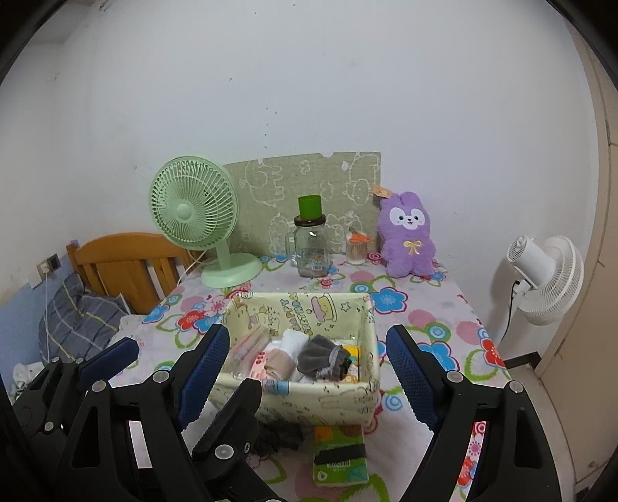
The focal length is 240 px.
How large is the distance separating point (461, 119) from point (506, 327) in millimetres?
649

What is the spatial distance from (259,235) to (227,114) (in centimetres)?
37.2

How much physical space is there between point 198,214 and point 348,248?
0.363m

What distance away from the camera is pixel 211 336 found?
99mm

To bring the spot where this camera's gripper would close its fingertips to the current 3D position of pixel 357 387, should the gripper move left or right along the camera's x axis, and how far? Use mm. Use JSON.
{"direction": "right", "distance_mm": 43}

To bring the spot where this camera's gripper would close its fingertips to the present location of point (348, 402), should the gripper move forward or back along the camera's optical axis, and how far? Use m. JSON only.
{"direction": "forward", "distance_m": 0.064}

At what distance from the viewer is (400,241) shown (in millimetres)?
513

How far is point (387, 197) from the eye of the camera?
56.6cm

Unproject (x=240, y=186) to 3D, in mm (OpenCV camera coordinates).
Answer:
(-190, -222, 630)

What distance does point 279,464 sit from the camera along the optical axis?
19.2 centimetres

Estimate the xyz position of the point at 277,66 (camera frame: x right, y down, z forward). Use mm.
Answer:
(-79, -522, 462)

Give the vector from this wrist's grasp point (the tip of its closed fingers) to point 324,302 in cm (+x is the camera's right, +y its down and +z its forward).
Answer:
(2.3, 1.5, 19.4)

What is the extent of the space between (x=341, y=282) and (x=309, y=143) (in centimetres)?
35.9

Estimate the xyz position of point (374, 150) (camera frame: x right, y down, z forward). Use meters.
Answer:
(0.172, -0.295, 0.544)

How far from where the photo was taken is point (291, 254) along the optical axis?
70.1 centimetres

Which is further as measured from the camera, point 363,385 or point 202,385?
point 363,385

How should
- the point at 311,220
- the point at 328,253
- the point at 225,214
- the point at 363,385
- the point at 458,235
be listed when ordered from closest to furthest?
the point at 363,385 → the point at 225,214 → the point at 311,220 → the point at 328,253 → the point at 458,235

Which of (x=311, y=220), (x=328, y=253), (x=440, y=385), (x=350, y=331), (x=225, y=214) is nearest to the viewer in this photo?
(x=440, y=385)

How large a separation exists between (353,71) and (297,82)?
147 millimetres

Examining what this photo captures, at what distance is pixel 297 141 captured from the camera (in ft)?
1.837

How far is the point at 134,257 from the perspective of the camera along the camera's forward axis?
749mm

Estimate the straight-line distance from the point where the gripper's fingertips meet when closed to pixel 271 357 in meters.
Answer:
0.167

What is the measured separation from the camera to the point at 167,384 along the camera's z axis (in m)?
0.066

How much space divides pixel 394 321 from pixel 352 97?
0.533m

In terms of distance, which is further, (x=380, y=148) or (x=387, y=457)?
(x=380, y=148)

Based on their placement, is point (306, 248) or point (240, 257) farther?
point (240, 257)

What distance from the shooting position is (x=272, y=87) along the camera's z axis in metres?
0.492
